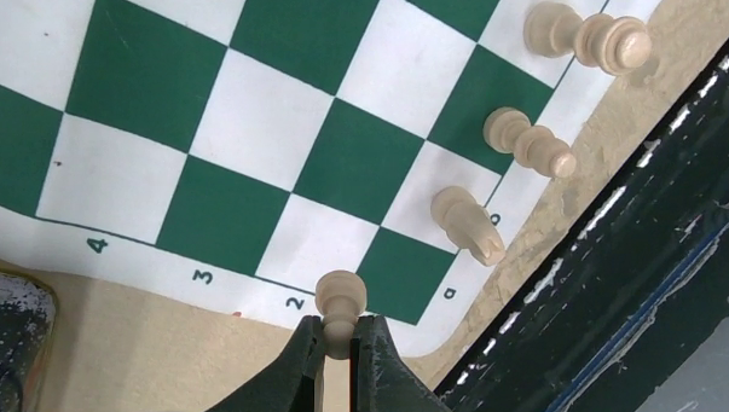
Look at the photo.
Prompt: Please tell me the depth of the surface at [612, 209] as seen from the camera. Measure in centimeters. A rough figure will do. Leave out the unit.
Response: 22

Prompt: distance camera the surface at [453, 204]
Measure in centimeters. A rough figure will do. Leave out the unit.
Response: 19

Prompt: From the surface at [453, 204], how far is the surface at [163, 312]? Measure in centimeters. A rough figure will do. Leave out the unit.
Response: 12

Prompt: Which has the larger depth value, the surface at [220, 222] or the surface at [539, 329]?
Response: surface at [539, 329]

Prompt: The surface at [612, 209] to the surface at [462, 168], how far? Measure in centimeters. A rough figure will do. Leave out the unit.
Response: 7

